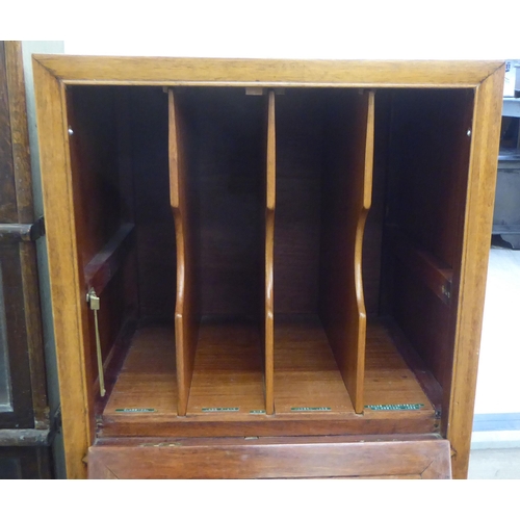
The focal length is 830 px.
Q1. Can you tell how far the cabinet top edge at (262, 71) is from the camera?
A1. 91 cm.

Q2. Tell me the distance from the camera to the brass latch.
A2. 98 cm.

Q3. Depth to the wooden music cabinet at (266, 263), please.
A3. 101 cm.

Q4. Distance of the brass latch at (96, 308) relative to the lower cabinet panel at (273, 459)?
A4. 28 cm.

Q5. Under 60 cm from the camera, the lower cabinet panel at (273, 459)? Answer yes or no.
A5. No.

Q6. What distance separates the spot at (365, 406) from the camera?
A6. 104 cm.

